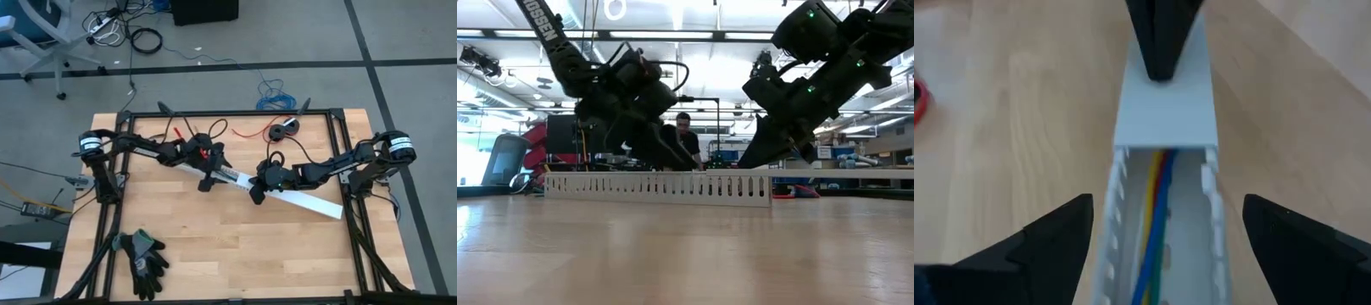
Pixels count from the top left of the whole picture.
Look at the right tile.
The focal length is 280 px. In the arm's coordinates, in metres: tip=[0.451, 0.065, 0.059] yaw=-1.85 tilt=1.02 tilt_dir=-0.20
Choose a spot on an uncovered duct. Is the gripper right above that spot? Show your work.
Uncovered duct: at (1167, 203)
Going straight down, the gripper lands at: (1179, 253)
Gap right in the image ≈ -0.005 m
Gap up in the image ≈ 0.030 m
Image right, in the arm's axes = (cos(yaw), sin(yaw)) = (cos(-1.85), sin(-1.85)) = (-0.276, -0.961)
Image up, in the arm's axes = (-sin(yaw), cos(yaw)) = (0.961, -0.276)
Move = gap right · image right + gap up · image up = -0.005 · (-0.276, -0.961) + 0.030 · (0.961, -0.276) = (0.030, -0.003) m
New position = tip + move = (0.451, 0.065) + (0.030, -0.003) = (0.481, 0.062) m
Distance to move = √(0.030² + (-0.003)²) = 0.030 m
Lined up (within 0.02 m)? 0.030 ≥ 0.02, so no
